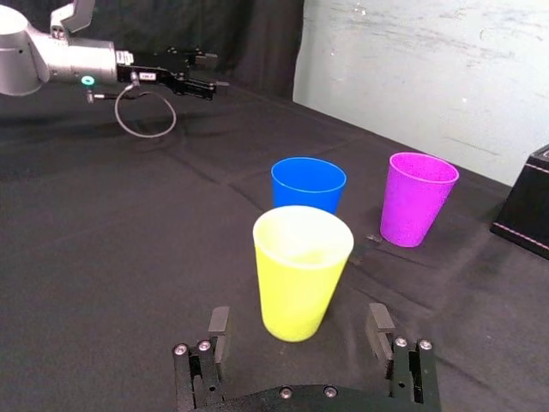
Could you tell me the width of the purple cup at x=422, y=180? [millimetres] 53 millimetres.
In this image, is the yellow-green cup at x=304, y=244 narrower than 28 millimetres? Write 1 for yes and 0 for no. 0
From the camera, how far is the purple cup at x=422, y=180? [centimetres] 29.4 centimetres.
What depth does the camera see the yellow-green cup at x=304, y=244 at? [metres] 0.246 metres.
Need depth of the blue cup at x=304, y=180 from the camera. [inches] 12.8 inches.
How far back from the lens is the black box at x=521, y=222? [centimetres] 35.4 centimetres.
